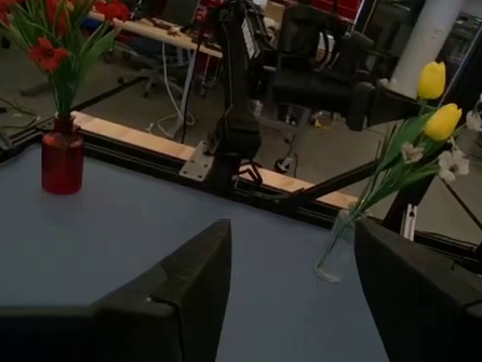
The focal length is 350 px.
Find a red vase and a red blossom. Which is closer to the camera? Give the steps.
Red vase: at (62, 142), depth ≈ 53.5 cm
Red blossom: at (48, 55), depth ≈ 37.0 cm
Depths: 37.0 < 53.5
Closer: red blossom
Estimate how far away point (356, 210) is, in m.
0.533
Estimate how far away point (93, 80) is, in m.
3.420
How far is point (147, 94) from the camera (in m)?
3.535
